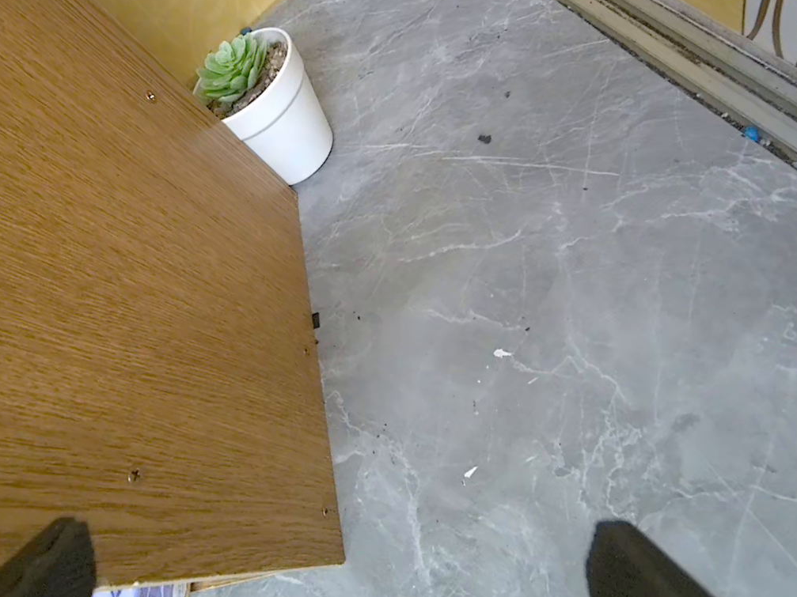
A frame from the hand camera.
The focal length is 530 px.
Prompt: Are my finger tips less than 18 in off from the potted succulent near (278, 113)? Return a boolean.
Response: True

